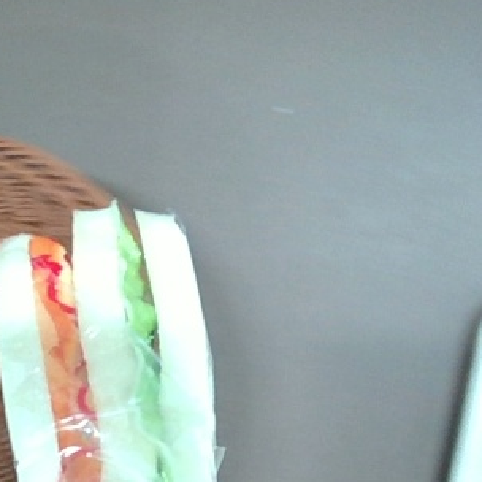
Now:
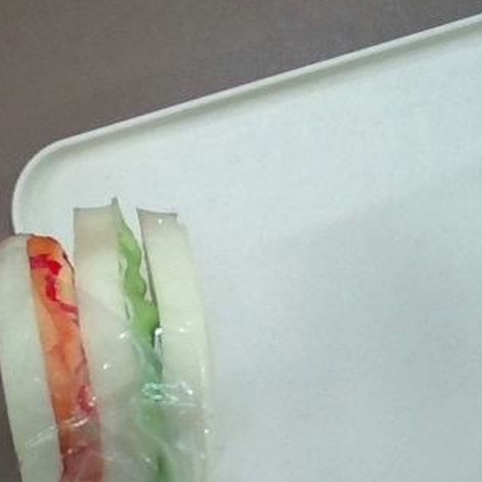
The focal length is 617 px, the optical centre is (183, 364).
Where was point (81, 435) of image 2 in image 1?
moved
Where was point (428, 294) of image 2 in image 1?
out of view
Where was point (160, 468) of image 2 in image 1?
moved
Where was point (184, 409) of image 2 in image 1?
moved
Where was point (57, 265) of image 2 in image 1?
moved
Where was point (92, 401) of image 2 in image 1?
moved
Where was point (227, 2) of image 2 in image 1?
out of view
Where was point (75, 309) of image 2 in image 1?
moved
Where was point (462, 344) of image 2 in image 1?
out of view
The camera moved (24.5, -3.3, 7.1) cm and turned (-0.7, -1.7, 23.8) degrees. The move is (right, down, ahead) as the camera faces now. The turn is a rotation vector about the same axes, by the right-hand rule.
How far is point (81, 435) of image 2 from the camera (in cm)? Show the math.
In image 1: it moved, so can't triangulate
Estimated depth ≈ 13.0 cm
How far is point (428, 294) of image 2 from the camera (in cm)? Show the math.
In image 1: out of view, so can't triangulate
Estimated depth ≈ 30.0 cm
